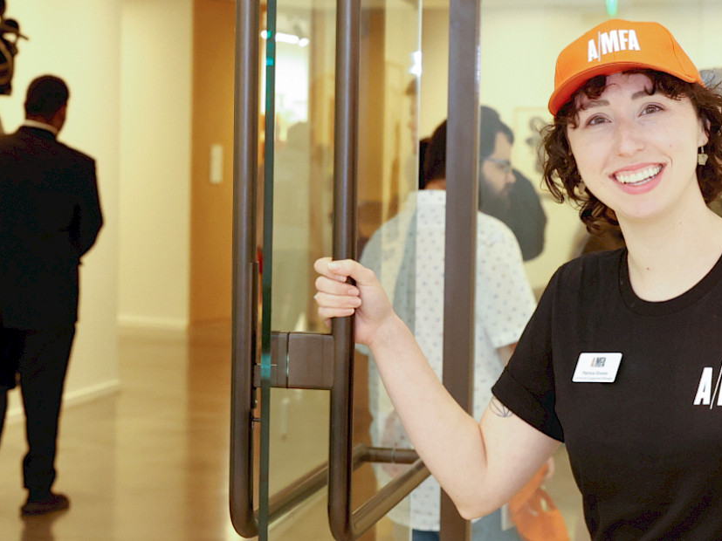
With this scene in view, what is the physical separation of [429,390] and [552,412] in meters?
0.14

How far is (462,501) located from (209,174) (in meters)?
9.65

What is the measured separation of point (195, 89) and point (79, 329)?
4.30 meters

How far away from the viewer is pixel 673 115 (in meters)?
1.12

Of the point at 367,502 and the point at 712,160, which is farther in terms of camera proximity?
the point at 367,502

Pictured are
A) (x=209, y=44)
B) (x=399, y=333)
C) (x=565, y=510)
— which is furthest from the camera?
(x=209, y=44)

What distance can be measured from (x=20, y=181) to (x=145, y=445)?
171 centimetres

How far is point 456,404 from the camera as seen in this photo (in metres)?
1.28

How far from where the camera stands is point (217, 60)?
34.8 feet

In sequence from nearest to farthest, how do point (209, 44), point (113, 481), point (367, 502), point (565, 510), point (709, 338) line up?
point (709, 338)
point (367, 502)
point (565, 510)
point (113, 481)
point (209, 44)

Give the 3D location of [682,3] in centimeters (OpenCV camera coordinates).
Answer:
(46, -38, 173)

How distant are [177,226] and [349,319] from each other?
943cm

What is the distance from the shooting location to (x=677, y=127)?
3.66 ft

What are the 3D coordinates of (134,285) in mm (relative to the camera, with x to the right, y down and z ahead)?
(-2064, 139, 10625)

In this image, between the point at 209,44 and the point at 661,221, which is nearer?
the point at 661,221

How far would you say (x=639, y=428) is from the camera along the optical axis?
1075 millimetres

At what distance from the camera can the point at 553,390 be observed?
120 cm

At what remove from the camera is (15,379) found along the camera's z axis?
438 cm

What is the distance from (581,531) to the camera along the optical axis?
72.0 inches

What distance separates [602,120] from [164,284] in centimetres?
967

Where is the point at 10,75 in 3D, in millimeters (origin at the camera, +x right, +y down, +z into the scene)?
(-1526, -850, 5041)

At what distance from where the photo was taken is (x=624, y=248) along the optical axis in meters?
1.18

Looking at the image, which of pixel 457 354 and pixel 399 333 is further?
pixel 457 354
